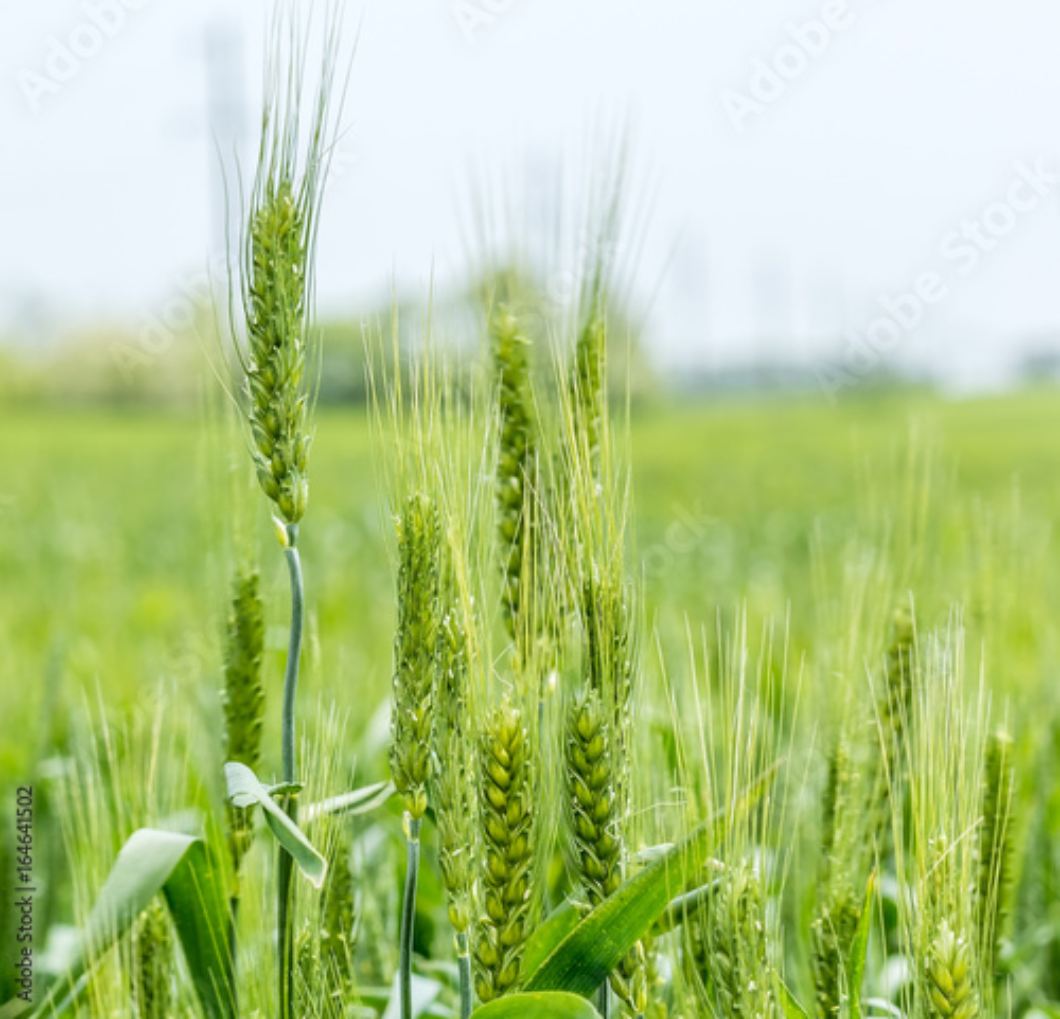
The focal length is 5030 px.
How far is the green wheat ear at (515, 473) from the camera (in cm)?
145.7
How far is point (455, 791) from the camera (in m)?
1.36
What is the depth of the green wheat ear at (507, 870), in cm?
135.7
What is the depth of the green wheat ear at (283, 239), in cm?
138.1
